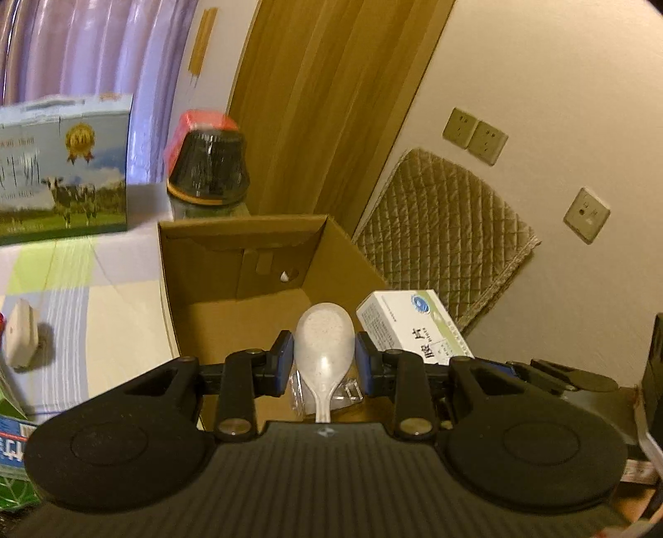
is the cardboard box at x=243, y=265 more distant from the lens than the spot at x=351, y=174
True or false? False.
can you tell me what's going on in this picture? a black gripper is holding its jaws around a white spoon in front of an open cardboard box, with a checkered tablecloth, some packages and a quilted chair back around it.
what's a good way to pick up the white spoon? grip it gently by the handle
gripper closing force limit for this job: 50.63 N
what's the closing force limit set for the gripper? the gripper's closing force limit is 50.63 N.
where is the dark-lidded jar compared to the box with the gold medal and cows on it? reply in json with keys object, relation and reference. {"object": "dark-lidded jar", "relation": "next to", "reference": "box with the gold medal and cows"}
